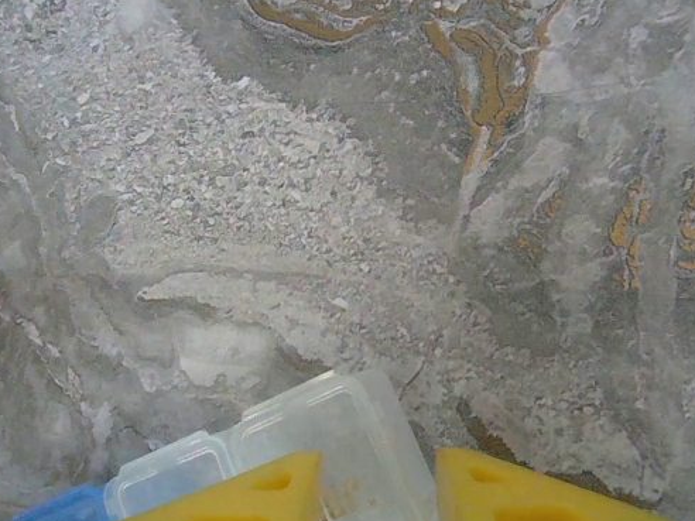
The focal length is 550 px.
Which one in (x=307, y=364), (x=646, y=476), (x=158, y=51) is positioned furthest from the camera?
(x=158, y=51)

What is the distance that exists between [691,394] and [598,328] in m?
0.02

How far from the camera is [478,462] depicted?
83 mm

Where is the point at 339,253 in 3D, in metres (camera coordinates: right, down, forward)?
(-0.002, -0.002, 0.122)

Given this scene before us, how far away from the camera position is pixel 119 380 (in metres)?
0.14

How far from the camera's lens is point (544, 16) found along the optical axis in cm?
11.2

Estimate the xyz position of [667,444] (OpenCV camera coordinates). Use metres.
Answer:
(0.059, 0.034, 0.098)

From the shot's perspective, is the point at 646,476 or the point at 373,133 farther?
the point at 373,133

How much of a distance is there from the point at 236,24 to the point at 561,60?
77mm

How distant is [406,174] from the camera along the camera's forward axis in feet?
0.39

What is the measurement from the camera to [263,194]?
5.08 inches

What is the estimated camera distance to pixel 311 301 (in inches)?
4.83

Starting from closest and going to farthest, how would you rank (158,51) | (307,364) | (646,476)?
(646,476) < (307,364) < (158,51)

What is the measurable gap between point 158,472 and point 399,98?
0.300 feet

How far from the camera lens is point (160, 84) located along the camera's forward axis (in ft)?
0.46

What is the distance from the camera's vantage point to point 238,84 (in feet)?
0.44

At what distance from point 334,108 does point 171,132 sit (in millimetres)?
43

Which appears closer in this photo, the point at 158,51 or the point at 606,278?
the point at 606,278

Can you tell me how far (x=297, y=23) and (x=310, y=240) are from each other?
0.05 meters

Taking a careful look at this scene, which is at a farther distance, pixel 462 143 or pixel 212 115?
pixel 212 115

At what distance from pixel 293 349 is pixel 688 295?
0.264ft

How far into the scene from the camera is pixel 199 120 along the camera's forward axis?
13.7 cm

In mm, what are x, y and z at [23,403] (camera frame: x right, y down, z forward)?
(-84, 37, 145)
